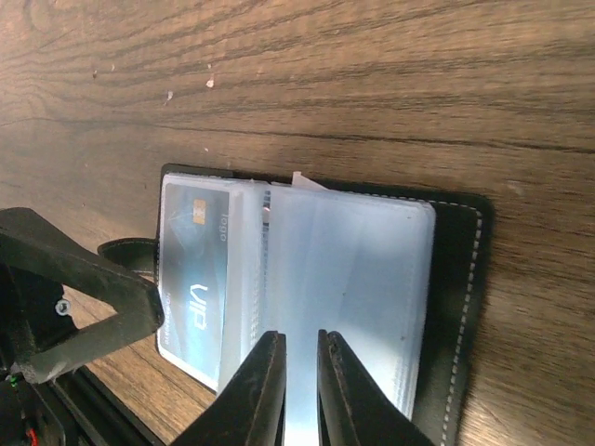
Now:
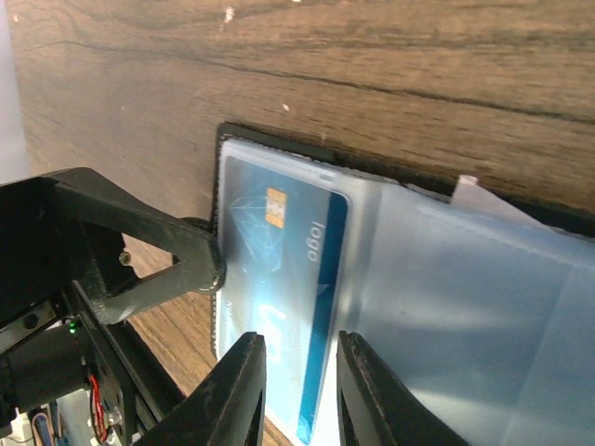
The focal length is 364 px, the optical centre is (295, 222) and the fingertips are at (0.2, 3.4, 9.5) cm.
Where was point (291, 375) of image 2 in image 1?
[214, 334]
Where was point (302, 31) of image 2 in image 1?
[214, 103]
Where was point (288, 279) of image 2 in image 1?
[209, 259]
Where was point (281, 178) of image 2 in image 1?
[202, 191]
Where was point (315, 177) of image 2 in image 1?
[222, 186]
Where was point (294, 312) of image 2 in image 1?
[213, 283]
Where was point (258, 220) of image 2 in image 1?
[188, 223]
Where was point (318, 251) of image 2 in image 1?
[226, 233]
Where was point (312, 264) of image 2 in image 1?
[223, 243]
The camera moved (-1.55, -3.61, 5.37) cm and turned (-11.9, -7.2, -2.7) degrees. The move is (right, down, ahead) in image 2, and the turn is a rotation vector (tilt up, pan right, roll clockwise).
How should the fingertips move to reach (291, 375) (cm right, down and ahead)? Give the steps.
Match in image 1: (214, 334)
Lens distortion: small
Corrected for the turn = (214, 334) rotated by (11.9, 7.2, 2.7) degrees = (260, 251)
Disparity in y = 251 - 375 = -124 px
Pixels from centre = 251 - 222 = 29 px
Depth = (focal length * move down - pixels from centre * move ahead) / disparity = (364 * (-3.61) - 29 * 5.37) / (-124) = (-1314.04 - 155.73) / (-124) = -1469.77 / (-124) = 11.9 cm
Right of the camera = (x - centre x) * depth / focal length = (291 - 295) * 11.9 / 364 = -0.1 cm
Down from the camera = (y - centre y) * depth / focal length = (375 - 222) * 11.9 / 364 = 5.0 cm
Offset = (right, down, depth) - fingertips = (-0.1, 5.0, 11.9) - (0.2, 3.4, 9.5) = (-0.3, 1.6, 2.4) cm
Between the fingers? no
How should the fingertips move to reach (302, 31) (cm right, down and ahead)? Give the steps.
Match in image 1: (214, 103)
Lens distortion: small
Corrected for the turn = (214, 103) rotated by (11.9, 7.2, 2.7) degrees = (264, 12)
Disparity in x = 264 - 302 = -38 px
Pixels from centre = 264 - 295 = -31 px
Depth = (focal length * move right - pixels from centre * move ahead) / disparity = (364 * (-1.55) - (-31) * 5.37) / (-38) = (-564.2 - (-166.47)) / (-38) = -397.73 / (-38) = 10.5 cm
Right of the camera = (x - centre x) * depth / focal length = (302 - 295) * 10.5 / 364 = 0.2 cm
Down from the camera = (y - centre y) * depth / focal length = (31 - 222) * 10.5 / 364 = -5.5 cm
Offset = (right, down, depth) - fingertips = (0.2, -5.5, 10.5) - (0.2, 3.4, 9.5) = (0.0, -8.9, 1.0) cm
Between the fingers? no
